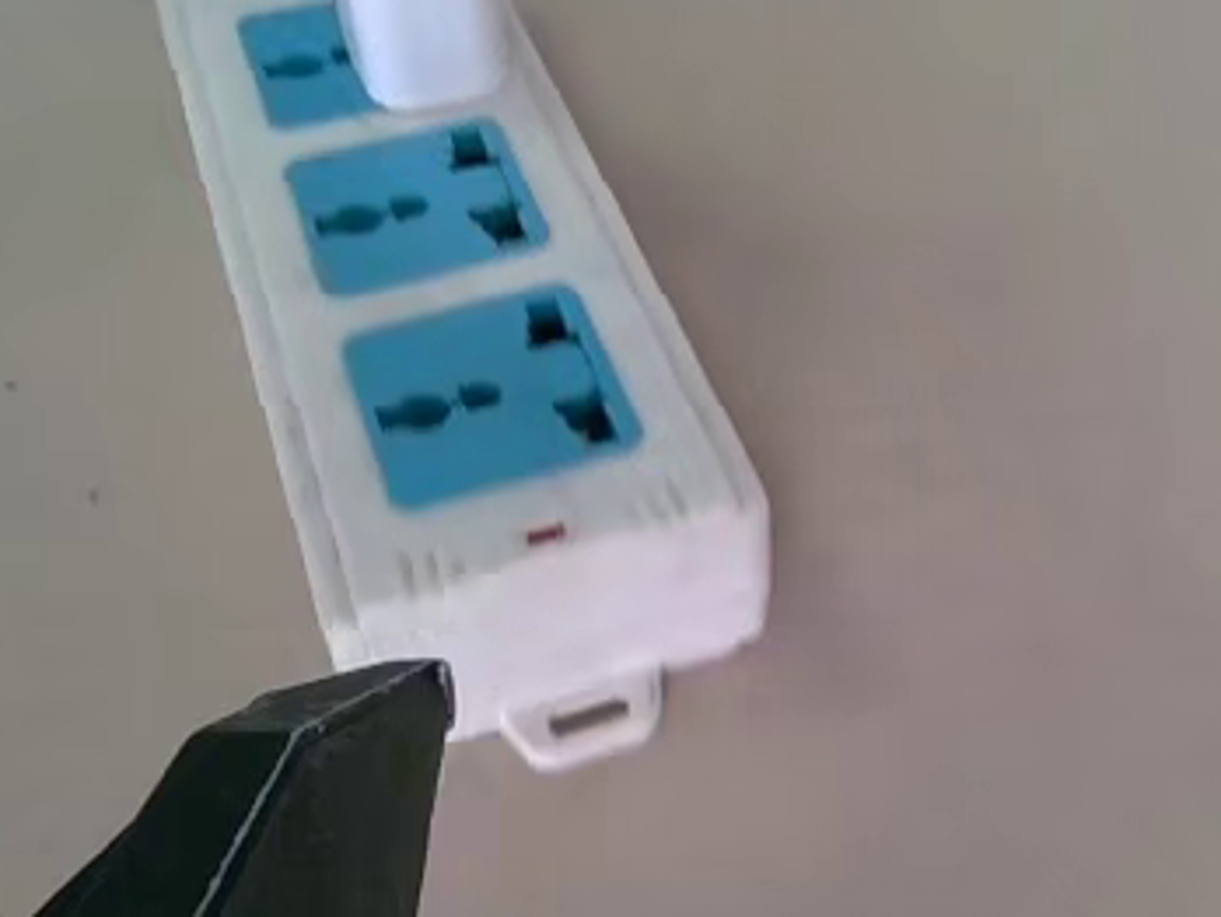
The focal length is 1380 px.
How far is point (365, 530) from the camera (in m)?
0.169
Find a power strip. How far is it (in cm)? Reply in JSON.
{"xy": [519, 484], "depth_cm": 17.5}
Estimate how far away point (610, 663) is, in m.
0.188
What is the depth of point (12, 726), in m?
0.197
